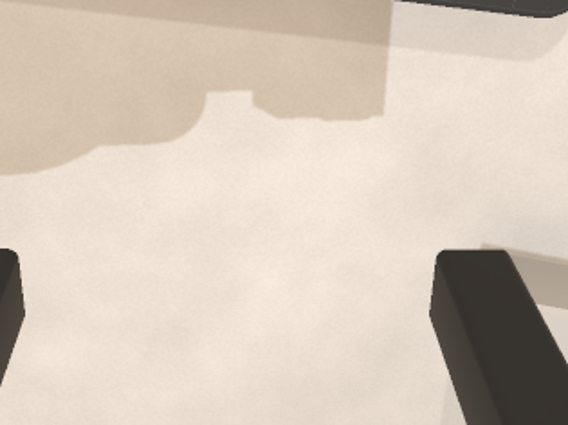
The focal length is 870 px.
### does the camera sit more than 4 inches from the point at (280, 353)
Yep.

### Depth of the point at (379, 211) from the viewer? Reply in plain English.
Looks like 9.1 inches.

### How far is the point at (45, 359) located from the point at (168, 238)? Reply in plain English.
They're about 2.0 inches apart.

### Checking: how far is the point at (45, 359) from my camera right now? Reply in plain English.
Around 9.5 inches.

